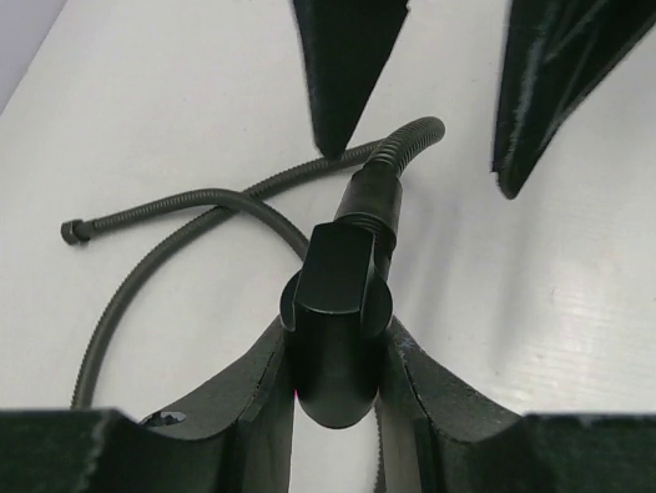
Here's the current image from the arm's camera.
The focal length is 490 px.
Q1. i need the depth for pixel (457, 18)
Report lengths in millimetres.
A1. About 413 millimetres.

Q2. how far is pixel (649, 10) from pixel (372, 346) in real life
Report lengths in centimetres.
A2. About 12.8 centimetres.

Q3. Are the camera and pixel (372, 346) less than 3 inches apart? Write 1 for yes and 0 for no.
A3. 0

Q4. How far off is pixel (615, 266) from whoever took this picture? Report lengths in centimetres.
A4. About 29.7 centimetres.

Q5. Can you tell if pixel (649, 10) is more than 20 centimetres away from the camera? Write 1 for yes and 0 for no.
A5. 0

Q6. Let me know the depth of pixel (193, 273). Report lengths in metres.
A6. About 0.400 metres.

